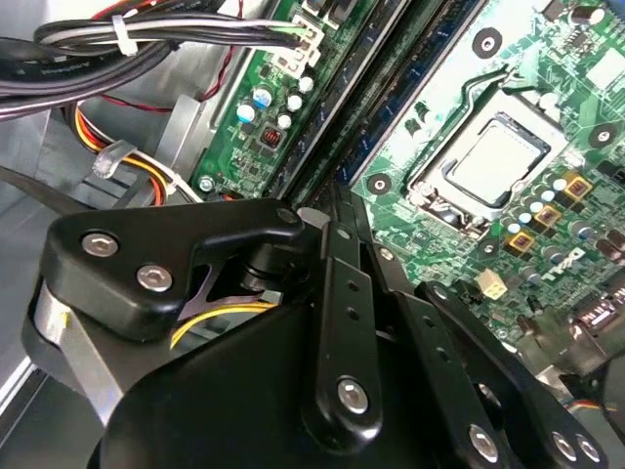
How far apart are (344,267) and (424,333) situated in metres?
0.025

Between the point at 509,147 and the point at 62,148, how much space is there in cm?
19.4

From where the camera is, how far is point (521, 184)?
0.187m

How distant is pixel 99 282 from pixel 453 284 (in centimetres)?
20.2

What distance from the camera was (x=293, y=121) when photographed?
168mm

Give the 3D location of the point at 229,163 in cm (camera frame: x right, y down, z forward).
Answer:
(-4.0, -3.3, 18.7)

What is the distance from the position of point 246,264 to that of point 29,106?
0.252 feet

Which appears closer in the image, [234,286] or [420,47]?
[234,286]

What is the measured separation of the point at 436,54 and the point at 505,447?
14.4 centimetres

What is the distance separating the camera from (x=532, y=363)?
0.238 meters

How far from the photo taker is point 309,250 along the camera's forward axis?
0.118 meters

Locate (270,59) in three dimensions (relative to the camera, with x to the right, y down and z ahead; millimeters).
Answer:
(-16, -70, 158)

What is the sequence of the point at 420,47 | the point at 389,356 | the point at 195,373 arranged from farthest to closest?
the point at 420,47 > the point at 389,356 > the point at 195,373

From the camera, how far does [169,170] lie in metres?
0.177

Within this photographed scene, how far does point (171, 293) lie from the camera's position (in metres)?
0.073

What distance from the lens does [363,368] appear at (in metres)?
0.071

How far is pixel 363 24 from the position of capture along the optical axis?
0.504 feet

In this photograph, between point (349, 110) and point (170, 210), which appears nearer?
point (170, 210)

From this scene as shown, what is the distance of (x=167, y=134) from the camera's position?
0.602 ft

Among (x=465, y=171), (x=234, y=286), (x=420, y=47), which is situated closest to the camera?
(x=234, y=286)

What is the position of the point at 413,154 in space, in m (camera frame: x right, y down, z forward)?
(0.049, -0.036, 0.184)

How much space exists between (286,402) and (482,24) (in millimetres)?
161

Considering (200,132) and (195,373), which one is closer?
(195,373)
